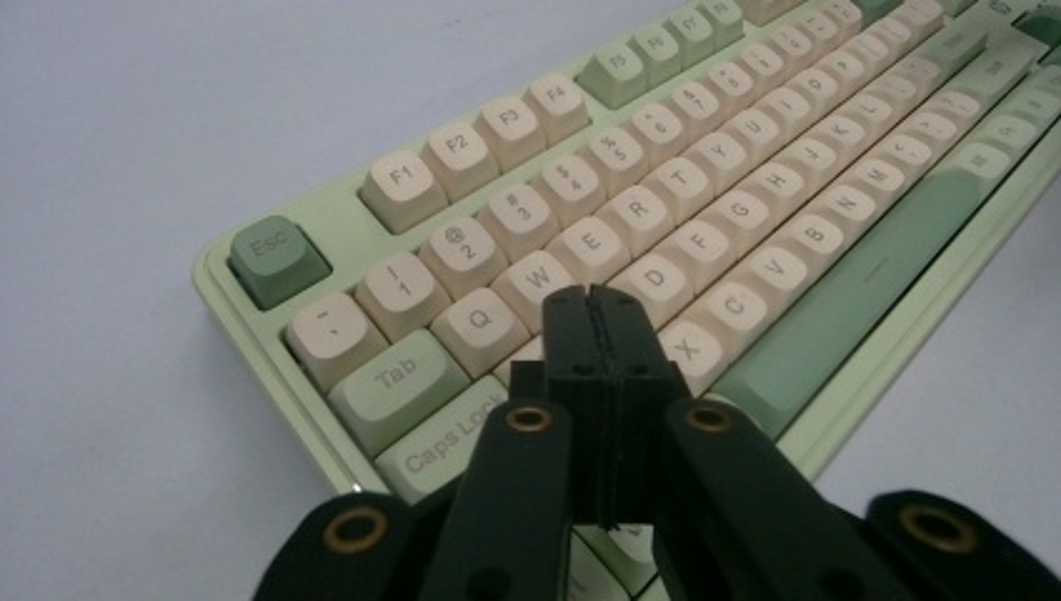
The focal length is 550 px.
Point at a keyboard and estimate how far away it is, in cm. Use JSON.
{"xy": [779, 166], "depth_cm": 16.8}
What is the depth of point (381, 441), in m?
0.12
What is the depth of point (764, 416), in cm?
12.5
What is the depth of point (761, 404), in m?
0.12
